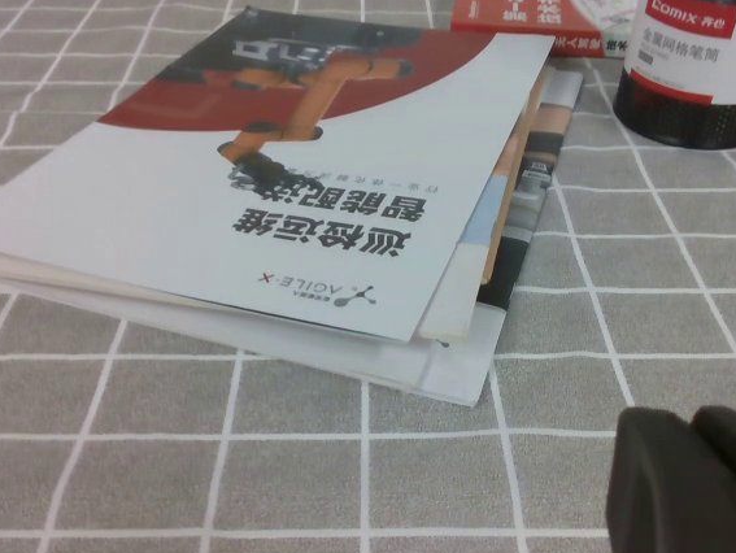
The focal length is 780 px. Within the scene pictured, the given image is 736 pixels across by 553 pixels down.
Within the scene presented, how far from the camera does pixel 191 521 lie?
246mm

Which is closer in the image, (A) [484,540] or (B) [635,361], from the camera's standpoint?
(A) [484,540]

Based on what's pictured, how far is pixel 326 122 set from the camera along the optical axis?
1.368 feet

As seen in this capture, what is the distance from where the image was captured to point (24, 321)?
0.318 m

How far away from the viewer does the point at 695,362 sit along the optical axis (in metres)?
0.299

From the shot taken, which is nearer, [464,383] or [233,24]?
[464,383]

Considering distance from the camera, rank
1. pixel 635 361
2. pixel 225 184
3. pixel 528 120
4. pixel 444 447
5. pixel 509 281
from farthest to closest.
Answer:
pixel 528 120, pixel 225 184, pixel 509 281, pixel 635 361, pixel 444 447

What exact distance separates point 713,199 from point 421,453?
0.215 meters

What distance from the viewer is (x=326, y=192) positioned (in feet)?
1.187

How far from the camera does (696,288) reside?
33.2 centimetres

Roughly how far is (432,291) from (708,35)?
8.21 inches

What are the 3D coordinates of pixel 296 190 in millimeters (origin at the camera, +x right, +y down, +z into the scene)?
(-33, -40, 365)

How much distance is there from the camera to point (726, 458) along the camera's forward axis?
0.314 ft

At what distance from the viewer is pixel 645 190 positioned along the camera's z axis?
39.2 centimetres

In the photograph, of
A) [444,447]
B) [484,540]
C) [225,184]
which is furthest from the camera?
[225,184]

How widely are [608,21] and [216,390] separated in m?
0.371

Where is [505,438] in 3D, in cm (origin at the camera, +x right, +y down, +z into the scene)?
(4.8, 5.6, 27.0)

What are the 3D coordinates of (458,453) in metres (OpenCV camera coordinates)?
(0.031, 0.060, 0.265)

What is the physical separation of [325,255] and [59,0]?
0.390 m

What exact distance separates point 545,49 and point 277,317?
0.911ft

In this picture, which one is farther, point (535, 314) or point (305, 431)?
point (535, 314)

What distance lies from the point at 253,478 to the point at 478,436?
0.078 meters

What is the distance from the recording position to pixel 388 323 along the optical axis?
0.287 metres
